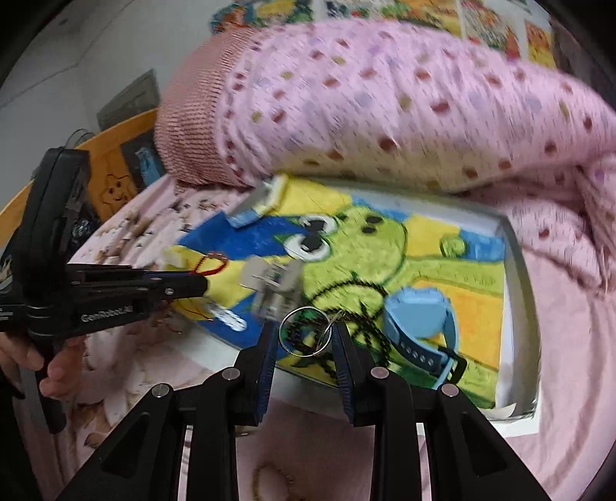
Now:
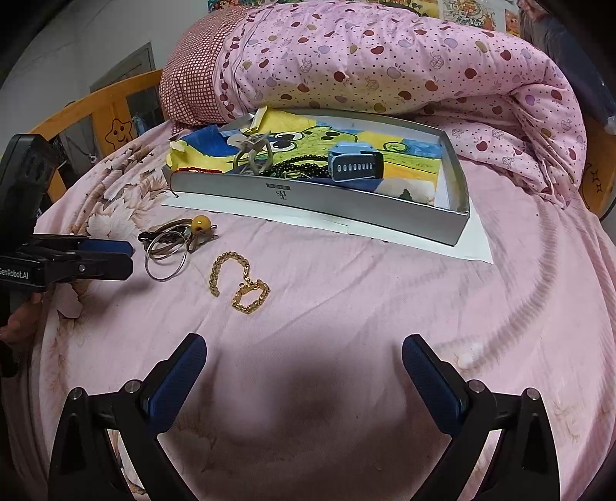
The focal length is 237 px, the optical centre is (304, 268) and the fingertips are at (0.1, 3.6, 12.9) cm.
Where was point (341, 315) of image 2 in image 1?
out of view
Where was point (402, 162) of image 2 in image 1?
[464, 279]
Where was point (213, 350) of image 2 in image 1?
out of view
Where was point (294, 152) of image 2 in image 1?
[330, 264]
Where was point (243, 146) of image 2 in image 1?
[263, 286]
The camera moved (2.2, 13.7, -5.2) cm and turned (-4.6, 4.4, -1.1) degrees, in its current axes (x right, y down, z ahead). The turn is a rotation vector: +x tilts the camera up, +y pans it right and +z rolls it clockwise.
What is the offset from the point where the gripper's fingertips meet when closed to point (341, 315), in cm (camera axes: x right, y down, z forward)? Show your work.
Same point in image 1: out of view, so can't triangulate
Depth by eye ≈ 14.1 cm
Right of the camera = (x - centre x) * depth / focal length = (341 - 304) * 14.1 / 237 = 2.2 cm
Down from the camera = (y - centre y) * depth / focal length = (315 - 268) * 14.1 / 237 = 2.8 cm
From the fingertips = (right, down, depth) - fingertips = (2.2, 2.8, 14.1) - (0.1, 3.6, 12.9) = (2.1, -0.8, 1.2) cm
Between the fingers? maybe
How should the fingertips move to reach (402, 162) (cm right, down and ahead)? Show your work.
Same point in image 1: (464, 279)
Lens distortion: too large to triangulate
Depth by eye ≈ 27.0 cm
Right of the camera ≈ 13.0 cm
Down from the camera ≈ -13.9 cm
From the fingertips = (right, down, depth) - fingertips = (13.0, -13.9, 27.0) - (0.1, 3.6, 12.9) = (12.9, -17.5, 14.1) cm
Between the fingers? no
